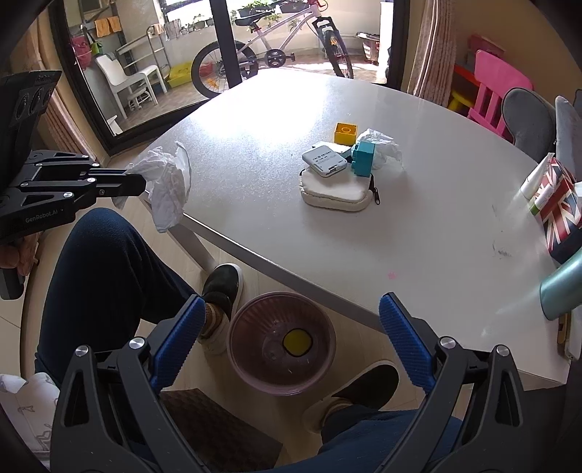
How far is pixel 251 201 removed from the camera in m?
0.260

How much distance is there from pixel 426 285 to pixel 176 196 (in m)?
0.233

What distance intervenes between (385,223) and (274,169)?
0.158 m

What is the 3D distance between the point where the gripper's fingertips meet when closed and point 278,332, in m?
0.498

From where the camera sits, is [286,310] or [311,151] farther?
[286,310]

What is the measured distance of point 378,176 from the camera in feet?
0.876

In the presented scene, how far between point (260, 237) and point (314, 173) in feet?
0.315

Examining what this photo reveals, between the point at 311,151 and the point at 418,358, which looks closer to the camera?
the point at 418,358

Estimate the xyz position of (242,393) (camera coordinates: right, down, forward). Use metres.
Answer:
(-0.135, 0.438, 0.500)

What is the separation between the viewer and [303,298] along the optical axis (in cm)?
43.3

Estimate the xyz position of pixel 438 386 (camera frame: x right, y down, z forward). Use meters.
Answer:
(0.046, 0.047, 0.047)

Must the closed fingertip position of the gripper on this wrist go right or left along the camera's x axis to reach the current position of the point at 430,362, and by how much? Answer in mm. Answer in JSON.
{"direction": "right", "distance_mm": 50}

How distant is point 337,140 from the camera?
29.8cm

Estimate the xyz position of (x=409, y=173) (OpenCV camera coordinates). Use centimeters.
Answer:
(16.1, -8.6, 26.8)

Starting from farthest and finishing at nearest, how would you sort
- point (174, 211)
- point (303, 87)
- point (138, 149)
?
point (138, 149), point (303, 87), point (174, 211)

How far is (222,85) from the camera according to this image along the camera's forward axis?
1349 millimetres

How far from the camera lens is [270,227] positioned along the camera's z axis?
237 mm

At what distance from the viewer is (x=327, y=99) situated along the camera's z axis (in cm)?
40.4

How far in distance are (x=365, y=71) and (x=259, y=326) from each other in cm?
237.8

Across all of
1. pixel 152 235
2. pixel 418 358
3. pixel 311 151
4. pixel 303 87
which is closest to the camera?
pixel 418 358

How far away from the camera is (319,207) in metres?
0.246

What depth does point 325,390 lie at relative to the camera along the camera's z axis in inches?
19.48

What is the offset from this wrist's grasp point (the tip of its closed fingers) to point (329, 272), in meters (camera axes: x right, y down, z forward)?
(0.034, -0.002, 0.075)

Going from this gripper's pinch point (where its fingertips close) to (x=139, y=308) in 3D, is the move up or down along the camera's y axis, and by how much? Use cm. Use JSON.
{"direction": "down", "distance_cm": 6.7}

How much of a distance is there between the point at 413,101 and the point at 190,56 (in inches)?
114.89

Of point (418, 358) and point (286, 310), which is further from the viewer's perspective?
point (286, 310)

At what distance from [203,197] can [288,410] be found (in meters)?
0.567
